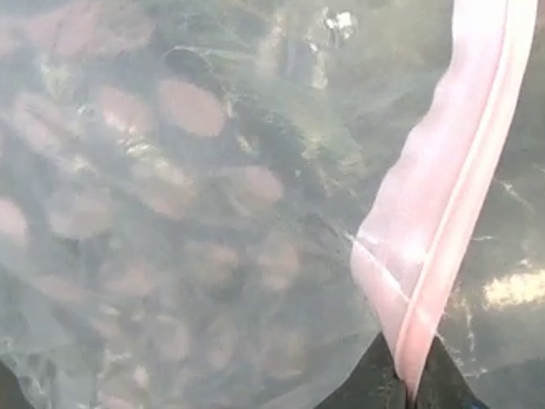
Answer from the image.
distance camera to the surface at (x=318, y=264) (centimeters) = 37
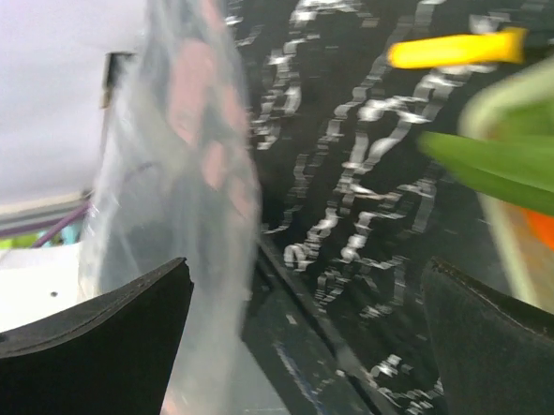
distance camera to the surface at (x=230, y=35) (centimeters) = 42
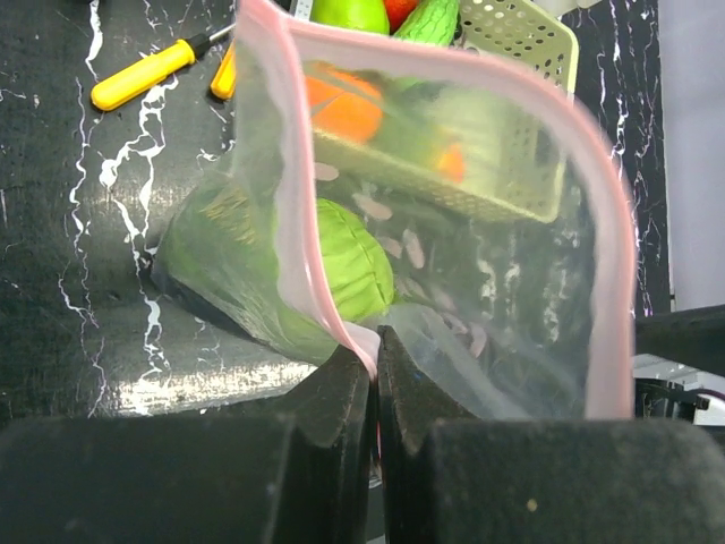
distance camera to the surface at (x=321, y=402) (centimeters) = 9
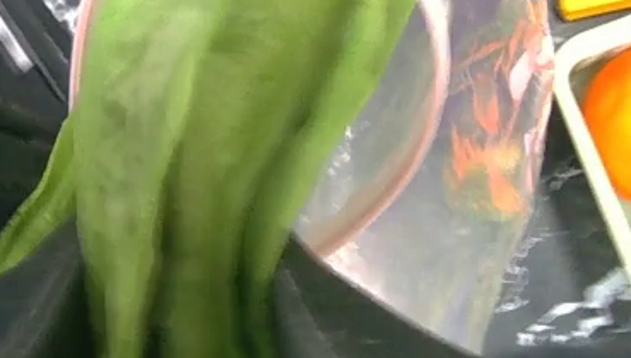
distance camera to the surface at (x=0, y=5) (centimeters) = 50
